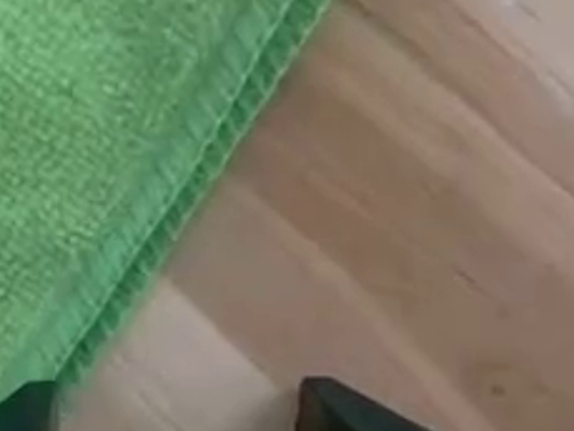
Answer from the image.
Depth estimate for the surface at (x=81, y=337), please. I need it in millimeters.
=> 111
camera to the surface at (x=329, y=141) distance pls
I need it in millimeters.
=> 114
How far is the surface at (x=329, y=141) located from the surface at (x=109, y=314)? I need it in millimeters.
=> 38
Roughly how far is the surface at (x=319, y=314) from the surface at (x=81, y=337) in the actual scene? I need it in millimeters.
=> 33
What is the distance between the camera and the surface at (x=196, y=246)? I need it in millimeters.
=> 112
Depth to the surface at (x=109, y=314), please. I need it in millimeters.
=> 111
